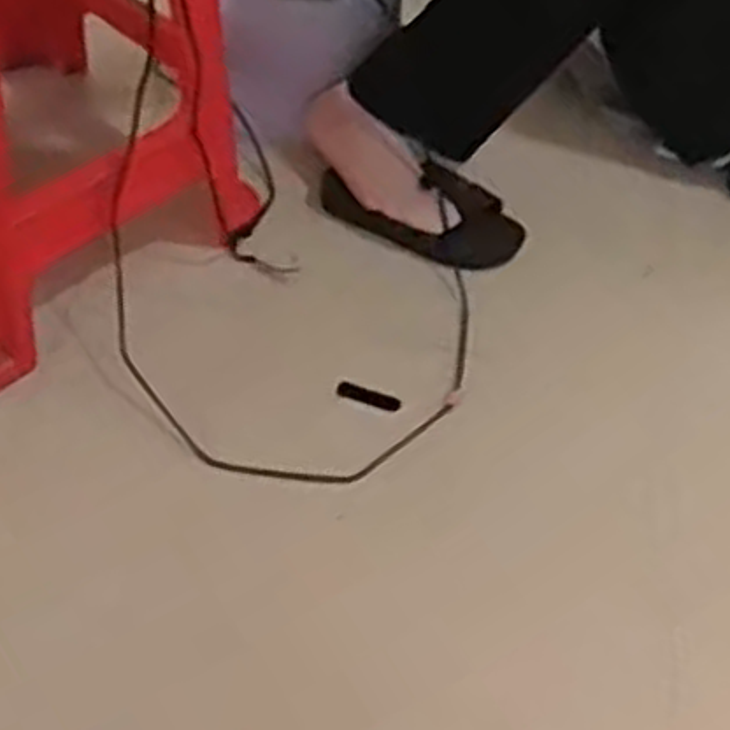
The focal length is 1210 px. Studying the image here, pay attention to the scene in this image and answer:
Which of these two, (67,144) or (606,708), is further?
(67,144)

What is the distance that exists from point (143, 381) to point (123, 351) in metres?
0.033

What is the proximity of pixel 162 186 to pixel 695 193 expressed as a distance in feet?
1.866

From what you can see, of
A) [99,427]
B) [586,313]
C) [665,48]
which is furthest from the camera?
[665,48]

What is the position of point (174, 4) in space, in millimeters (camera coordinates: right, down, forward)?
(-169, -321, 1052)

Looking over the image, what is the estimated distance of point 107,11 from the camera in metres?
1.208

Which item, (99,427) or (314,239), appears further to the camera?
(314,239)

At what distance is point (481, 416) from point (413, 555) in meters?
0.168

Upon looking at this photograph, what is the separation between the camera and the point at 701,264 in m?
1.246

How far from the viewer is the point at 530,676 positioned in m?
0.966

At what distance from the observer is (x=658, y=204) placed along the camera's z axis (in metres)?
1.271

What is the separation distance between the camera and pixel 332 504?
1.046 meters

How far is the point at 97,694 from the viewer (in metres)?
0.851

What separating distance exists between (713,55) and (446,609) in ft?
2.436

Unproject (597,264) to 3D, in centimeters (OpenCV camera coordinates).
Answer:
(23.6, -10.3, 124.0)

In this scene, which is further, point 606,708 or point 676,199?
point 676,199

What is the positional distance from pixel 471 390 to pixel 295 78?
0.419 m

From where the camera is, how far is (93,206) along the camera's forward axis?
1.046 meters

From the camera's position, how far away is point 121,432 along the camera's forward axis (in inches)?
41.36

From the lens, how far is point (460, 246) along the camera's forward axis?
124.3cm

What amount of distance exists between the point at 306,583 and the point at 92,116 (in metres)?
0.600

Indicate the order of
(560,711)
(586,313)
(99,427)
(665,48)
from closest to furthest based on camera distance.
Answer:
(560,711) → (99,427) → (586,313) → (665,48)

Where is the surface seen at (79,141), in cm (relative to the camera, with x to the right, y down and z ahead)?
(-31.4, -24.7, 130.8)
